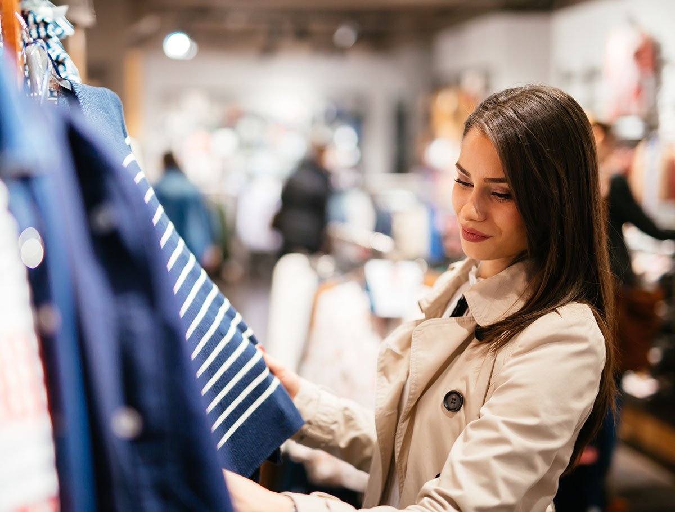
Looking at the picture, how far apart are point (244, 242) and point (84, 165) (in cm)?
872

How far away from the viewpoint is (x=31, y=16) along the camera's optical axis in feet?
3.26

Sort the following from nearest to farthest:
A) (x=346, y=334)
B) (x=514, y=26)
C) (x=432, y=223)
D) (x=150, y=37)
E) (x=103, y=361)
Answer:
1. (x=103, y=361)
2. (x=346, y=334)
3. (x=432, y=223)
4. (x=514, y=26)
5. (x=150, y=37)

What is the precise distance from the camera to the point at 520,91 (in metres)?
1.07

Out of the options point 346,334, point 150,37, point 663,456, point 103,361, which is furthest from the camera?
point 150,37

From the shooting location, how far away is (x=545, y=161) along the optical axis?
1013 millimetres

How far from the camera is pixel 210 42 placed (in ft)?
35.3

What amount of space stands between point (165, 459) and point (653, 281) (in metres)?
4.10

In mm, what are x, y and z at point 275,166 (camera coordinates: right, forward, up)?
(-981, 10836, 1420)

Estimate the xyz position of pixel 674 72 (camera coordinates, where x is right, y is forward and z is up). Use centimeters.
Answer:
(231, 466, 126)

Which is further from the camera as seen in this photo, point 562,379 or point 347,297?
point 347,297

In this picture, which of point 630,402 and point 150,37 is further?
point 150,37

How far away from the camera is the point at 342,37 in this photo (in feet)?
35.1

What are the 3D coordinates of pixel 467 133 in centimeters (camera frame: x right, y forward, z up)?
(21, 112, 20)

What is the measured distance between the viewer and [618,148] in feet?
15.3

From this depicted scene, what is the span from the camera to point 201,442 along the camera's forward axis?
0.58 metres

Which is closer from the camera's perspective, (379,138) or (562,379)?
(562,379)

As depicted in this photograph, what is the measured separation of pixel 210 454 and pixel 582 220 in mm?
718

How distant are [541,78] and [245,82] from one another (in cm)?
533

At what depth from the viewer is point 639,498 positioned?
3.52 meters

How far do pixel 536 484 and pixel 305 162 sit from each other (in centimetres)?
501

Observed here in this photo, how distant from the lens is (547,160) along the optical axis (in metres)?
1.01

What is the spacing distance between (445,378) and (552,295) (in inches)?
8.5
